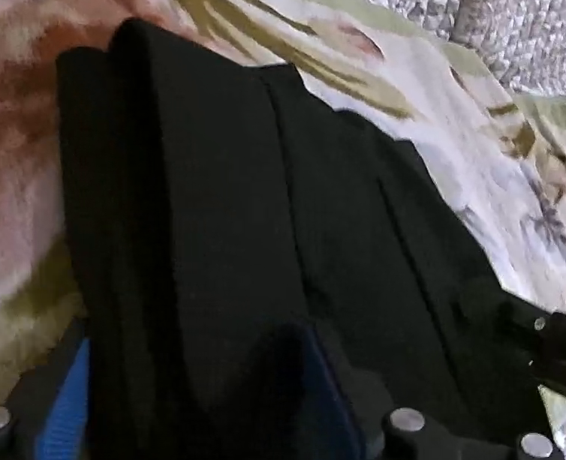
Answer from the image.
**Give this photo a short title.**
Folded black fabric on floral cloth

**If you measured straight from the surface at (442, 403) to the black pants near (242, 218) with a ruler, what would you get (cm)? No need to be exact.**
The surface at (442, 403) and the black pants near (242, 218) are 10 cm apart.

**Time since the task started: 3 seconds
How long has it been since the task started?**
3 seconds

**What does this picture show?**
A folded piece of black fabric lies on a floral-patterned cloth, with dark gripper parts, some of them blue, along the bottom and right edges.

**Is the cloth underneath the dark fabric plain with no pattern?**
No, the cloth underneath has a floral print.

